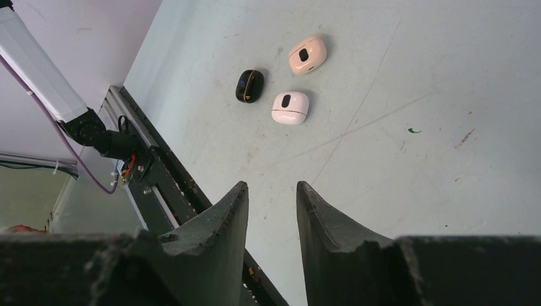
Input: Tell me whether the spot at pixel (297, 36) is closer to the camera than the spot at pixel (94, 108).
Output: yes
Input: what is distance of the spot at pixel (278, 241) to the camera
Measure in cm.
Output: 36.2
Input: Which is nearer in depth, the spot at pixel (512, 135) or the spot at pixel (323, 138)?
Output: spot at pixel (512, 135)
